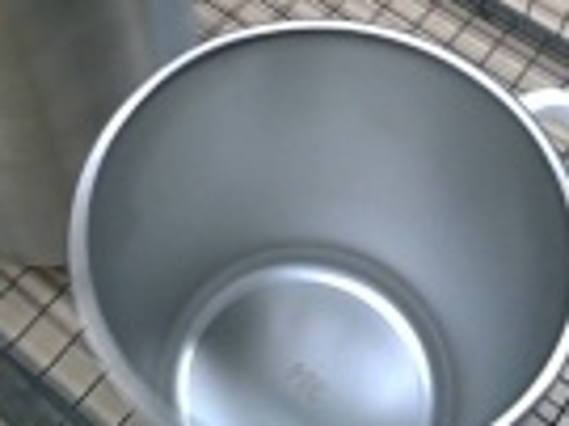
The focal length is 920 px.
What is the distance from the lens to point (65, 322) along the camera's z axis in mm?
263

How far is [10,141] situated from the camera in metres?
0.198

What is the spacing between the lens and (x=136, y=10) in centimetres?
18.4

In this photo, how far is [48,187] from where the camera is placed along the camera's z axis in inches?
8.59

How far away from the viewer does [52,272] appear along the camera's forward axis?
269 millimetres

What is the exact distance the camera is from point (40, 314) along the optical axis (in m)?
0.263

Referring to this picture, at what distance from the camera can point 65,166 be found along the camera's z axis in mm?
214

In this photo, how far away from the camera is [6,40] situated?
0.548ft

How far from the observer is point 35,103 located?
18.7cm
